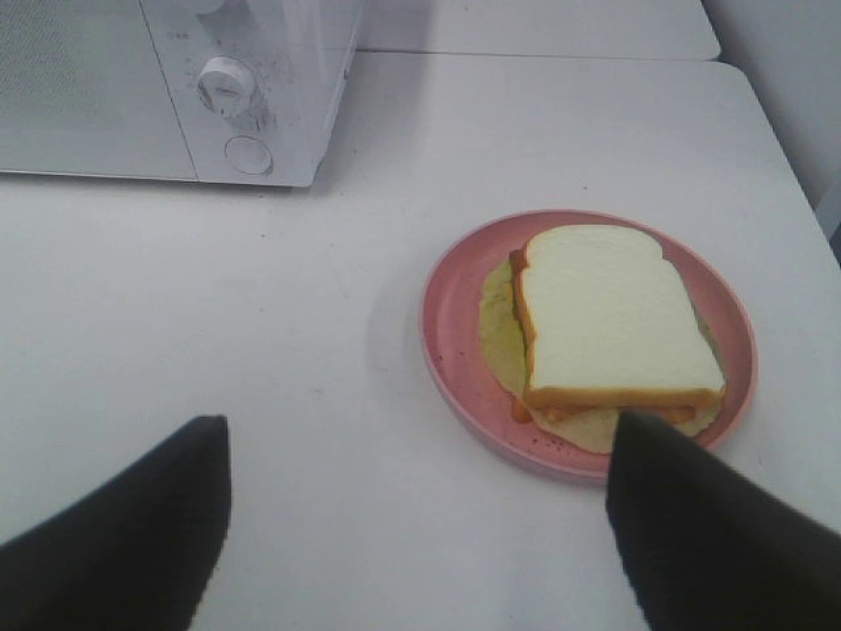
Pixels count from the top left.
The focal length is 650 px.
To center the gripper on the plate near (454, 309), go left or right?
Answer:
Right
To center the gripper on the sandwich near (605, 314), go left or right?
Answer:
Right
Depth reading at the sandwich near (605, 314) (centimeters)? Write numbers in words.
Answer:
Thirty-nine centimetres
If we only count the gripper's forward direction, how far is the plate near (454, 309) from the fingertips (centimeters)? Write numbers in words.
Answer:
Thirty-one centimetres
